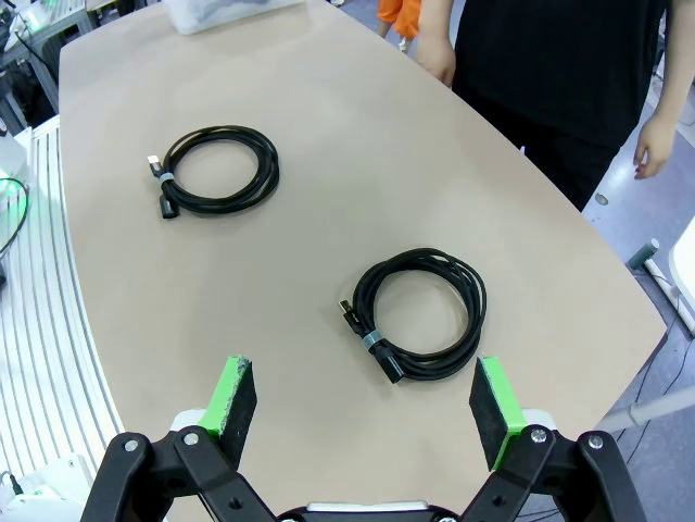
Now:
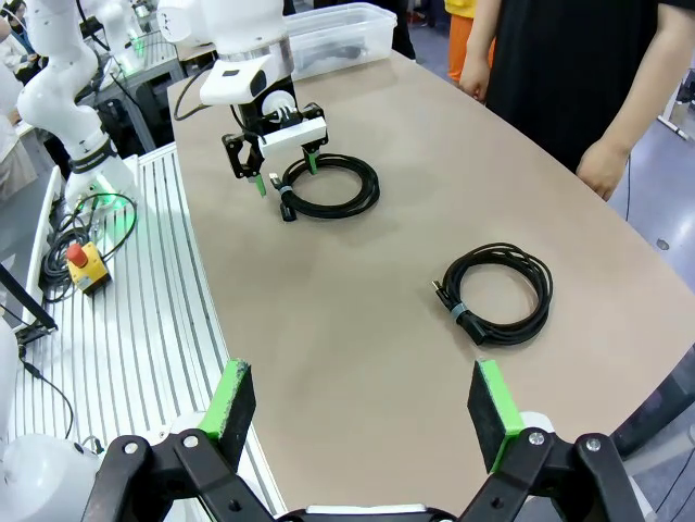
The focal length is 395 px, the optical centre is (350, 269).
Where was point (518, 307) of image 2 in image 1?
[444, 329]
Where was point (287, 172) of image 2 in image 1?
[168, 154]
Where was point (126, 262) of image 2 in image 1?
[19, 259]
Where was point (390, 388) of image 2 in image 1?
[291, 437]
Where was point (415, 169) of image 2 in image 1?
[324, 143]
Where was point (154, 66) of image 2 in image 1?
[61, 19]
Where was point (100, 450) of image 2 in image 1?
[15, 486]
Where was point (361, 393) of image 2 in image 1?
[257, 443]
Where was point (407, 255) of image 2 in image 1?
[310, 261]
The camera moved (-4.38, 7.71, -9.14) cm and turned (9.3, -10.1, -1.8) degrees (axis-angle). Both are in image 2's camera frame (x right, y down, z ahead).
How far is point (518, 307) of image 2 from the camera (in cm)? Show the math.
Match in image 1: (444, 329)
Lens distortion: too large to triangulate
Depth by eye ≈ 44.1 cm
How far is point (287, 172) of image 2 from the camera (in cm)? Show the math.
Match in image 1: (168, 154)
Lens distortion: too large to triangulate
Depth by eye ≈ 60.0 cm
